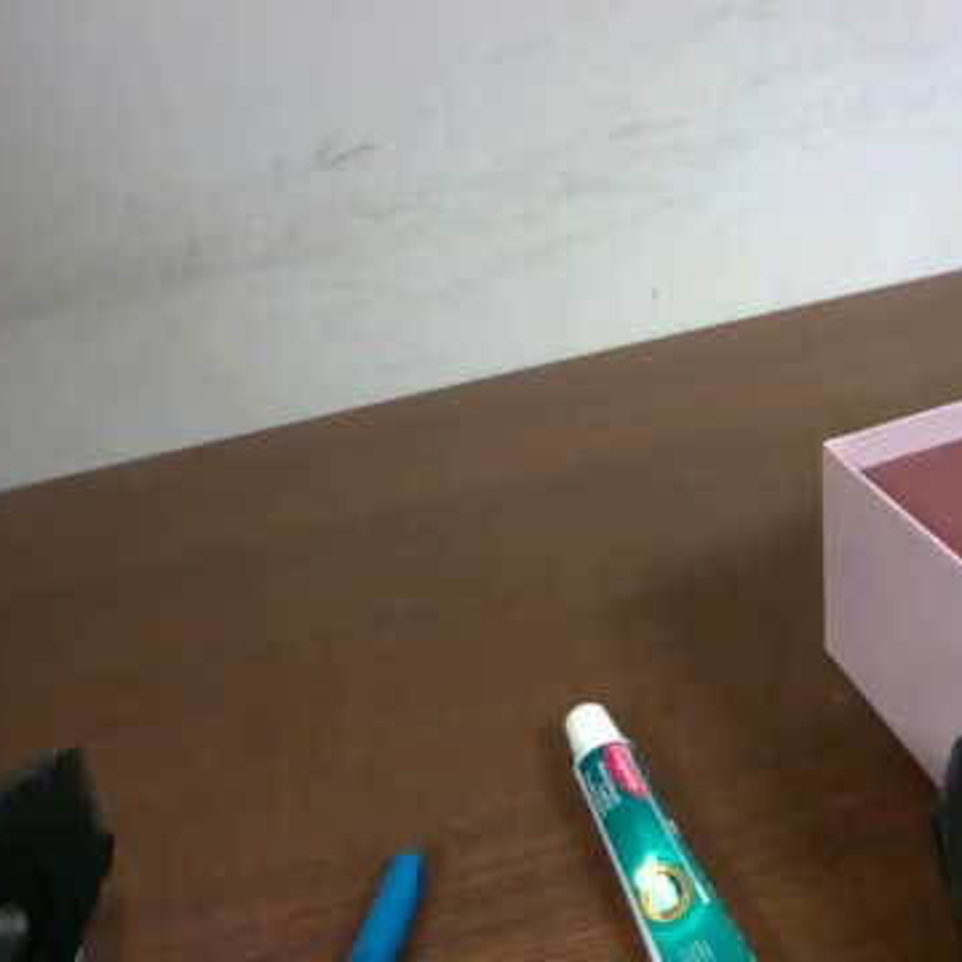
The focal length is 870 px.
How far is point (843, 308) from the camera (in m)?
0.604
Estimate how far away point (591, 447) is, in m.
0.504
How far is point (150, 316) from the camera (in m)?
0.561
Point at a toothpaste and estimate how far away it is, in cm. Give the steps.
Location: (680, 917)
Opposite edges: (615, 863), (675, 827)
Apparent size = √((675 − 615)² + (863 − 827)²) = 70 px
True size ≈ 2.0 cm
Distance from the camera = focal length × true size ÷ apparent size = 870 × 2.0 ÷ 70 = 24.9 cm
